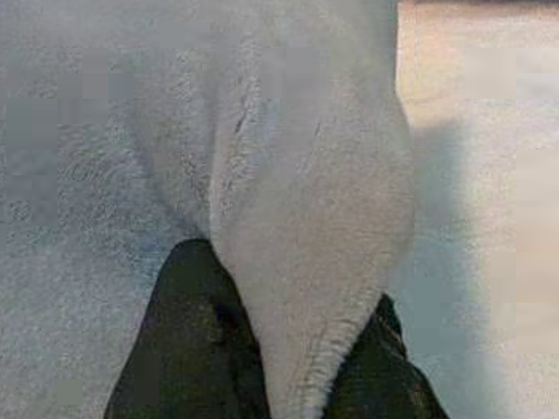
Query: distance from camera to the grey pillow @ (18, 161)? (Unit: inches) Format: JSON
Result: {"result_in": 3.8}
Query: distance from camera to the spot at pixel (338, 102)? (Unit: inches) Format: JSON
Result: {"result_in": 3.9}
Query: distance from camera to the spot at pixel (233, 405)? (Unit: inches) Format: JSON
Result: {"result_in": 2.4}
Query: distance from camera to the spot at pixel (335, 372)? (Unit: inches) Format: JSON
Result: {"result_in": 2.6}
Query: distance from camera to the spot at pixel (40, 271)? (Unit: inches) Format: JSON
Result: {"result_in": 3.7}
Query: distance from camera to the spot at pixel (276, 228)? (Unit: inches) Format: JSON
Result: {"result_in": 3.2}
